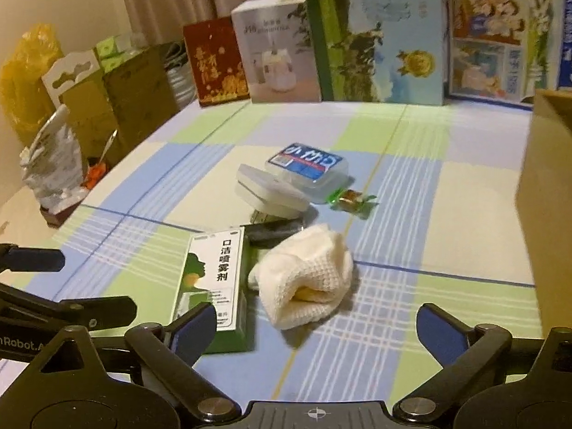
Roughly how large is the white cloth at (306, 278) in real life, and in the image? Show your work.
Real span ≈ 6.6 cm
Opposite edges: (284, 241), (328, 315)
Apparent span = √((328 − 284)² + (315 − 241)²) = 86 px
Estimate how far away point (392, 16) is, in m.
0.421
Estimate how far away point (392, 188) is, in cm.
36.5
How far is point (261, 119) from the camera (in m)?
0.541
